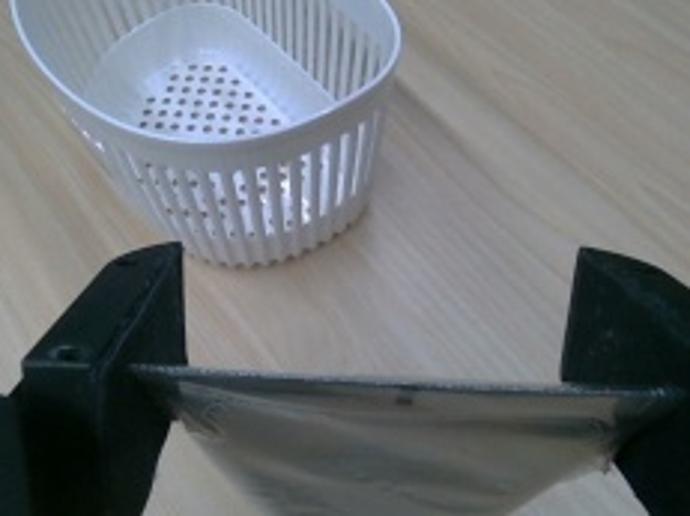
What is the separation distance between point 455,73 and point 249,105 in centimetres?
11.4

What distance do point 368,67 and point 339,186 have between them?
0.051 meters

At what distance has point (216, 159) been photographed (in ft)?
0.689

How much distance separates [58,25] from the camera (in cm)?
26.6

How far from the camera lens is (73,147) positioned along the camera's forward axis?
0.326 metres

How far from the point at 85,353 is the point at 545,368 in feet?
0.789

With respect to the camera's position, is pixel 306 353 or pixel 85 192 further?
pixel 85 192

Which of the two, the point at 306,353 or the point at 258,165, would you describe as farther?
the point at 306,353

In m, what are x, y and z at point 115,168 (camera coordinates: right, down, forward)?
(-0.088, -0.034, 0.242)

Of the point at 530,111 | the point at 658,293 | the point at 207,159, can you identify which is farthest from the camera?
the point at 530,111

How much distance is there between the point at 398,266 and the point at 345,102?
107mm

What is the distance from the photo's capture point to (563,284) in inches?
11.70

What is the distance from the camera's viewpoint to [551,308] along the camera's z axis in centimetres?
29.1

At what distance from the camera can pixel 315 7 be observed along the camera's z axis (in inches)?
10.66

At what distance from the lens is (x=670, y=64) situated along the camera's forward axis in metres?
0.362

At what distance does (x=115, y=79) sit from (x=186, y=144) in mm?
147

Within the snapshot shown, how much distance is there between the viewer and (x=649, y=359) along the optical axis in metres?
0.082

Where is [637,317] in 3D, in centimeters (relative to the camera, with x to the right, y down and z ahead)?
(3.7, 0.8, 8.5)

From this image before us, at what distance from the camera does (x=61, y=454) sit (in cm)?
6.9

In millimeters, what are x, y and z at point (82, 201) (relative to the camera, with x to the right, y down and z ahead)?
(-129, -28, 311)

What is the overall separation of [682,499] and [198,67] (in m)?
0.323

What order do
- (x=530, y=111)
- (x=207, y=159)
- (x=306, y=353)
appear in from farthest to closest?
(x=530, y=111)
(x=306, y=353)
(x=207, y=159)

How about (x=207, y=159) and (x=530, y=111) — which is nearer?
(x=207, y=159)
